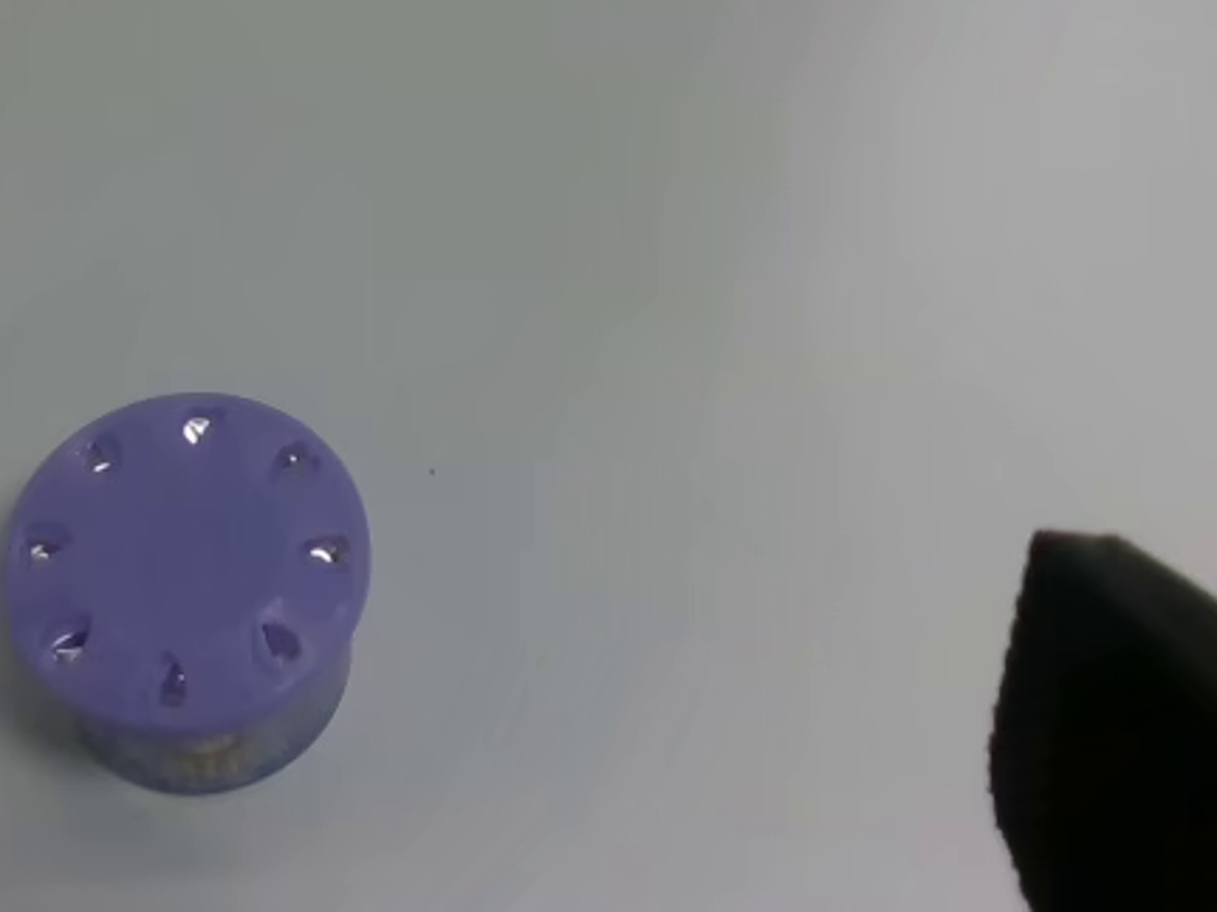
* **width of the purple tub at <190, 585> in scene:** 0.074 m
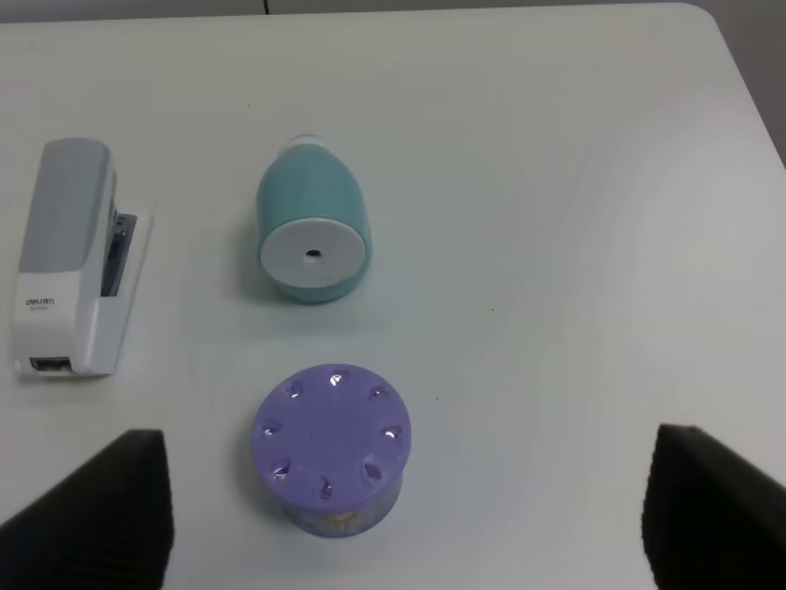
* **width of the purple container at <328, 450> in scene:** 0.074 m
